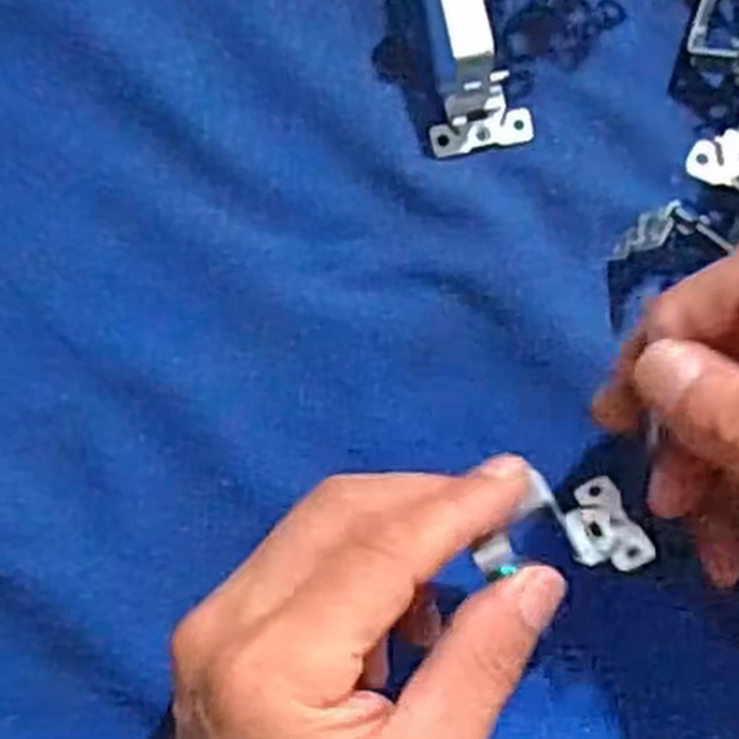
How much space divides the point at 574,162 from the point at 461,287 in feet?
0.185

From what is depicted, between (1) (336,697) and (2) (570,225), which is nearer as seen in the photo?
(1) (336,697)

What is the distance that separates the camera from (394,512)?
0.265 m

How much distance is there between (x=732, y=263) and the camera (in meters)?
0.275

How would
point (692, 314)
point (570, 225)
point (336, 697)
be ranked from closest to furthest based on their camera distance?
1. point (336, 697)
2. point (692, 314)
3. point (570, 225)

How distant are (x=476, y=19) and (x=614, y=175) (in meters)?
0.066

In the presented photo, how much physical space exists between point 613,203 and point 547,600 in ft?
0.457

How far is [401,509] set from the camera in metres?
0.266

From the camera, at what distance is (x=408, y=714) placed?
0.852 feet

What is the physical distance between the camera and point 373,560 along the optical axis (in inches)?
10.23

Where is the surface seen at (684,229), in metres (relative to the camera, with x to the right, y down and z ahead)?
(0.098, -0.043, 0.339)

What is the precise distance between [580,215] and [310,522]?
142 millimetres

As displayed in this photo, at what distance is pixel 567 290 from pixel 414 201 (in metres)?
0.058

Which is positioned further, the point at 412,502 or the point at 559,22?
the point at 559,22

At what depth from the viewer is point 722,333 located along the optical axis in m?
0.277

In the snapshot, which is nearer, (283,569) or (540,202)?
(283,569)

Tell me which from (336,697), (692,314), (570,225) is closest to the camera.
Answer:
(336,697)

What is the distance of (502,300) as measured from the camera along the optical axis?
0.346m

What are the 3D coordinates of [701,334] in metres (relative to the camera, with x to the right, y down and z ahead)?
(0.085, -0.009, 0.280)

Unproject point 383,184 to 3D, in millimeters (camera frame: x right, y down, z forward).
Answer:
(5, -60, 364)

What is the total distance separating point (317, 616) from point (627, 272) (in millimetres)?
160

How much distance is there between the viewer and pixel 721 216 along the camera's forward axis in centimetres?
34.8

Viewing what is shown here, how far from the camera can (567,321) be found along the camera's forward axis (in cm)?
34.2
